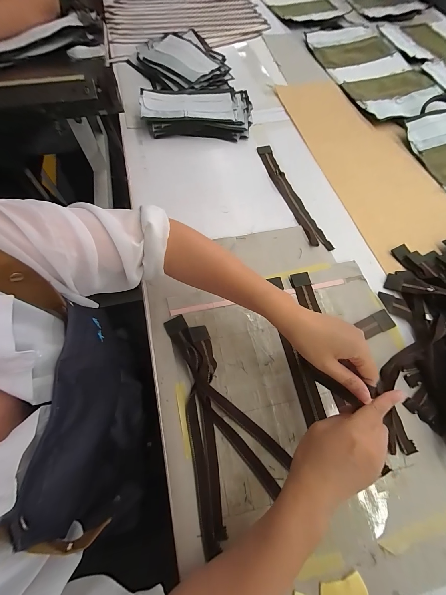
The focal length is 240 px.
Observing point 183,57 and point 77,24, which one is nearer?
point 77,24

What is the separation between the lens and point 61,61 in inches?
20.24

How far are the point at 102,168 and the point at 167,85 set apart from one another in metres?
0.285

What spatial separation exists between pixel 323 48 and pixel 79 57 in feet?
2.427

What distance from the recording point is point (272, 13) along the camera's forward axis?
87.4 centimetres

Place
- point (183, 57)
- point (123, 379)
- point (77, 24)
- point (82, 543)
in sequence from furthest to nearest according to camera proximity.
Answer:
1. point (183, 57)
2. point (77, 24)
3. point (123, 379)
4. point (82, 543)

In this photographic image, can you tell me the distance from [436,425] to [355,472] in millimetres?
207

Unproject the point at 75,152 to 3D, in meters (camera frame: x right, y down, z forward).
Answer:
(-0.433, -0.426, 0.713)

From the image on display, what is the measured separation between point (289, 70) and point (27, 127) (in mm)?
788

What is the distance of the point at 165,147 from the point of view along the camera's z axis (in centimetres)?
59.4

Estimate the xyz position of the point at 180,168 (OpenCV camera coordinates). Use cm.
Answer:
(-10.0, -30.6, 57.6)

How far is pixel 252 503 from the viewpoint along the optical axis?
31.7 centimetres

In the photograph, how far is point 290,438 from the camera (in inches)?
13.76

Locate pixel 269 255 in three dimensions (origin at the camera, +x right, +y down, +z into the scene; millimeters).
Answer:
(91, -83, 474)

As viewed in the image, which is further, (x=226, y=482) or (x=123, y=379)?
(x=123, y=379)

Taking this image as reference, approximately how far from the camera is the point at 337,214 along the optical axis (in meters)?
0.528

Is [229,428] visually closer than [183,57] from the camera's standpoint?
Yes

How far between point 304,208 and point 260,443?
457mm

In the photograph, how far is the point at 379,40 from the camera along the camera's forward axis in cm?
77.4

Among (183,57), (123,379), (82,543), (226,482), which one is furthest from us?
(183,57)

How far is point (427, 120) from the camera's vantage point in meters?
0.605

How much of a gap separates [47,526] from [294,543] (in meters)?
0.236

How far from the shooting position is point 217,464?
33.3 centimetres
